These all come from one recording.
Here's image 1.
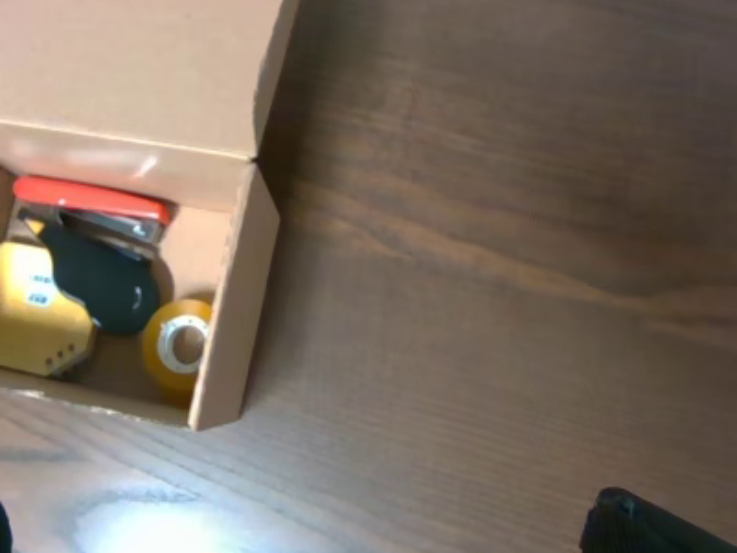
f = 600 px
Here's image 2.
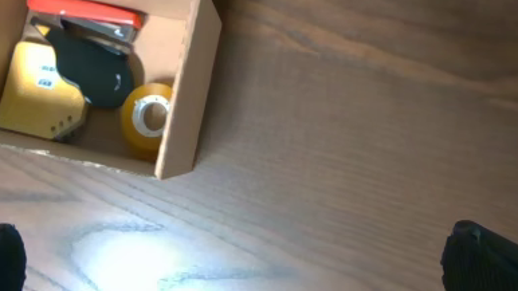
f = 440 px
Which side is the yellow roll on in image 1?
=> left
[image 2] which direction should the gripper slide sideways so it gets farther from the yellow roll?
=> right
